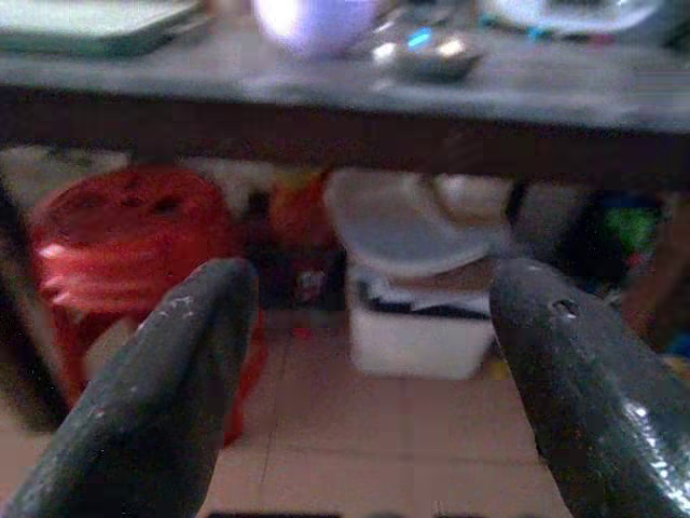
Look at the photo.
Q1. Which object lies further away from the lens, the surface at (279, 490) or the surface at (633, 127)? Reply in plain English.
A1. Between the surface at (633, 127) and the surface at (279, 490), the one that lies farther from the camera is the surface at (279, 490).

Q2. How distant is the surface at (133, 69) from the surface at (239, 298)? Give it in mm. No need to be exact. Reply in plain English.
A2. The 3D distance between the surface at (239, 298) and the surface at (133, 69) comes to 381 millimeters.

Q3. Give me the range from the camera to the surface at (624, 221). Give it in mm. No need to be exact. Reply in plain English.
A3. Judging by eye, the surface at (624, 221) is 984 millimeters from the camera.

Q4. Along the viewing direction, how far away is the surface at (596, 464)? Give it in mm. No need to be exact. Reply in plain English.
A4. In this image, the depth of the surface at (596, 464) is roughly 61 millimeters.

